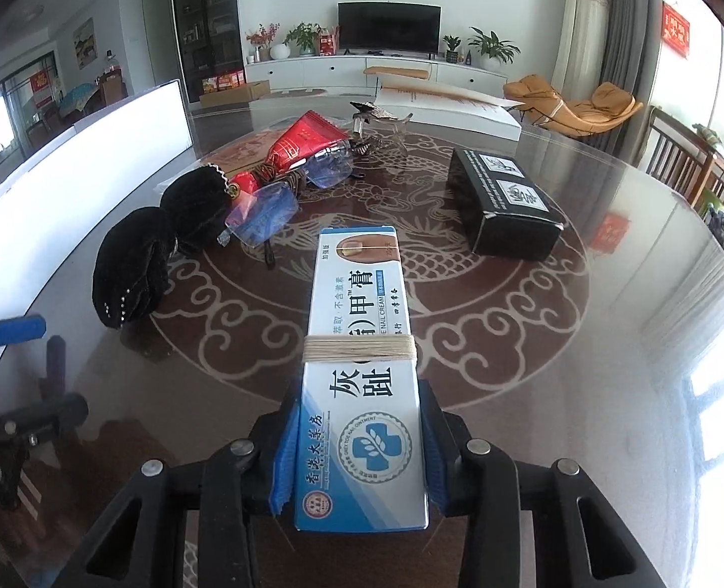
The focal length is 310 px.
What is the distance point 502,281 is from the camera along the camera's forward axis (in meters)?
0.171

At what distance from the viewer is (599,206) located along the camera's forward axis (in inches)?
9.91

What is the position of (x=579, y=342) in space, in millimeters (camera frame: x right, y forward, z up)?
(124, 142, -26)

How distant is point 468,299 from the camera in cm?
16.2

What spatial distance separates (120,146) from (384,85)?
0.376 meters

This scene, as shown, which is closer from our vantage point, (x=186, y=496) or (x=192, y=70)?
(x=186, y=496)

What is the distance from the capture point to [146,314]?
15.1 cm

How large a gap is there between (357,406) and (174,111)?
40.0cm

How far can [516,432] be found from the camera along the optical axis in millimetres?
113

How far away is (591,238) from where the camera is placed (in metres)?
0.210

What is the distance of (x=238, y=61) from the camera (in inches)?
90.39

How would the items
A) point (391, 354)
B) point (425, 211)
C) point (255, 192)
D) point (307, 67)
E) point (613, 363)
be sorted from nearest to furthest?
point (391, 354), point (613, 363), point (255, 192), point (425, 211), point (307, 67)

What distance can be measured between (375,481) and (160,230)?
0.154 m

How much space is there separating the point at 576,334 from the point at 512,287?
4.9cm

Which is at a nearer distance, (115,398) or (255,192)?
(115,398)

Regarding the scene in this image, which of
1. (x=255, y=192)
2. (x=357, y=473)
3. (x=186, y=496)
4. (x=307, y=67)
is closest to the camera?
(x=186, y=496)

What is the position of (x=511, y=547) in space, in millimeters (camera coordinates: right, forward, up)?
(29, 39, -48)

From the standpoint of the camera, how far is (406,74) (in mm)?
1949

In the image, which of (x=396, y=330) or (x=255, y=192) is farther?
(x=255, y=192)

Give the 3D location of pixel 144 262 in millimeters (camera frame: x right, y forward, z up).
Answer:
(-112, 130, 18)

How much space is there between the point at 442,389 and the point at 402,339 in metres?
0.035

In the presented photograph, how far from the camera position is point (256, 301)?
0.160m

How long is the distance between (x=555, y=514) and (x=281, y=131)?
1.237ft
